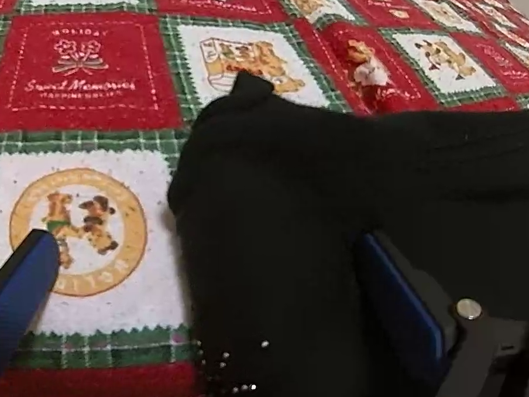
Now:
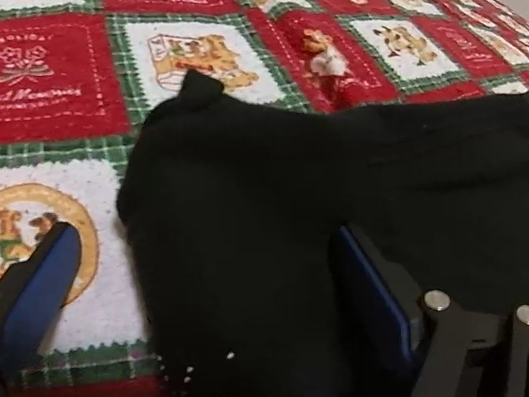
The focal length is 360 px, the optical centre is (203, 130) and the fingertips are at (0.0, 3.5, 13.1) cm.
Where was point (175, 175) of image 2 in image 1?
[227, 168]
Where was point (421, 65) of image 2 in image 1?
[459, 79]
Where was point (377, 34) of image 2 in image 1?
[418, 48]
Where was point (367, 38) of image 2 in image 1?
[409, 51]
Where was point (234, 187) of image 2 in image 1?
[281, 182]
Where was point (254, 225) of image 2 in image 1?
[298, 220]
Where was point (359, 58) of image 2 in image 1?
[400, 70]
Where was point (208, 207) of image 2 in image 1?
[256, 200]
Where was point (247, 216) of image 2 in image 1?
[292, 211]
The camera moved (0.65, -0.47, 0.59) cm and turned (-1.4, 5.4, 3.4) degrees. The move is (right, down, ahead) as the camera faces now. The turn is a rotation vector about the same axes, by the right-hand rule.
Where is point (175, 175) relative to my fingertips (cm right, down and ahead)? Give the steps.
Same point in image 1: (227, 168)
Lens distortion: small
Without the rotation = (227, 168) rotated by (1.4, -5.4, -3.4) degrees = (195, 159)
Parallax in x = 195 - 175 = 20 px
Pixels from centre = 195 - 203 = -8 px
Depth = (focal length * move right - pixels from centre * move ahead) / parallax = (360 * 0.65 - (-8) * 0.59) / 20 = (234 - (-4.72)) / 20 = 238.72 / 20 = 11.9 cm
Right of the camera = (x - centre x) * depth / focal length = (175 - 203) * 11.9 / 360 = -0.9 cm
Down from the camera = (y - centre y) * depth / focal length = (175 - 130) * 11.9 / 360 = 1.5 cm
From the fingertips = (right, down, depth) - fingertips = (-0.9, 1.5, 11.9) - (0.0, 3.5, 13.1) = (-0.9, -2.0, -1.2) cm
Would the fingertips close on that exact spot? no
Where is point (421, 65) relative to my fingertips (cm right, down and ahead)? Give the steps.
Same point in image 1: (459, 79)
Lens distortion: too large to triangulate
Depth by eye: about 22.1 cm
Right of the camera: about 15.6 cm
Down from the camera: about -4.7 cm
From the fingertips = (right, down, depth) - fingertips = (15.6, -4.7, 22.1) - (0.0, 3.5, 13.1) = (15.6, -8.2, 9.0) cm
Would the fingertips close on that exact spot? no
